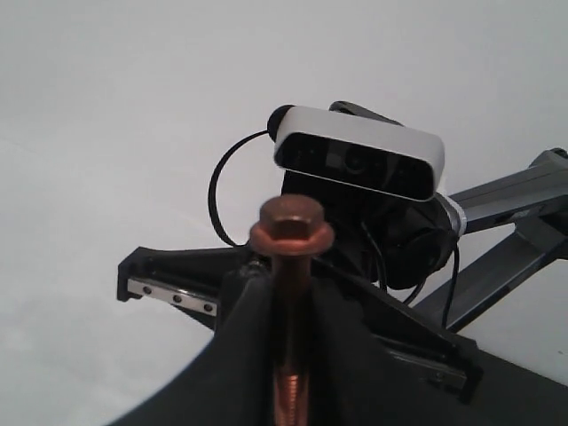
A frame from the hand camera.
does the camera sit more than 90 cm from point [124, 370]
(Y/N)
N
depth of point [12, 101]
about 69.7 cm
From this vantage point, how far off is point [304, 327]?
about 10.1 cm
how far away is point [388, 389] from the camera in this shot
about 6.8 cm
